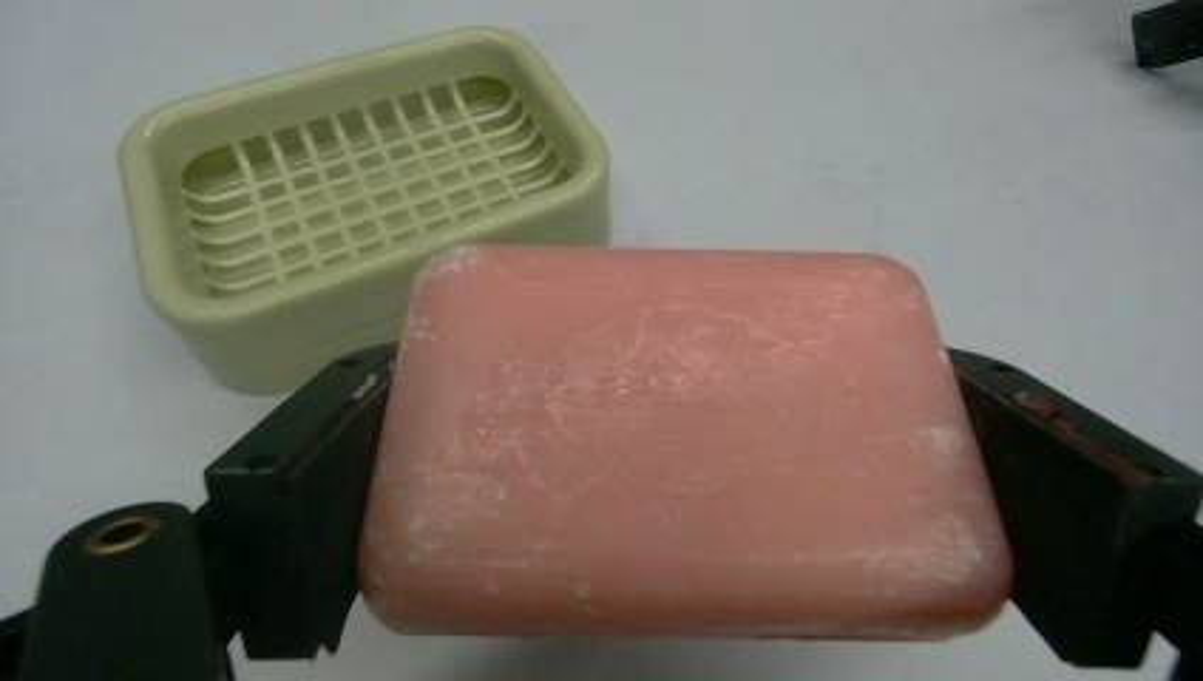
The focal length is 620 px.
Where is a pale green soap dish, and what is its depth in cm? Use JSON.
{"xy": [353, 171], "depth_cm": 18.5}
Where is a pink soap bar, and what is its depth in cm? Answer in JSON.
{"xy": [682, 438], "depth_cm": 7.3}
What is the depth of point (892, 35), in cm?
26.5
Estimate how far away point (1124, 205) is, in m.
0.219
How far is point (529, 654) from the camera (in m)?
0.136
